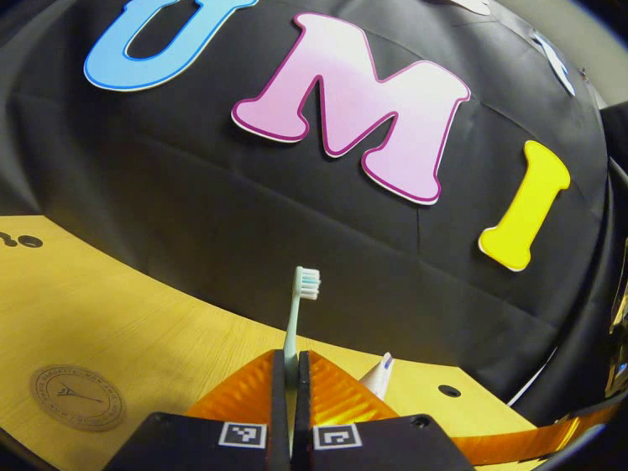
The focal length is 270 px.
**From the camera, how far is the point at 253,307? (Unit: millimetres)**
About 468 mm.

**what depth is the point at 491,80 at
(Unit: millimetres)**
Maybe 386 mm.

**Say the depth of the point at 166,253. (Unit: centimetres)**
Around 44.2 cm.

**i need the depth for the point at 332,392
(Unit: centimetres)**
Approximately 9.1 cm.

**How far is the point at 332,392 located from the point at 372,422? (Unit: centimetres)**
I get 3.1 cm.

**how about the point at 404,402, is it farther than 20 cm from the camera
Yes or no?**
Yes

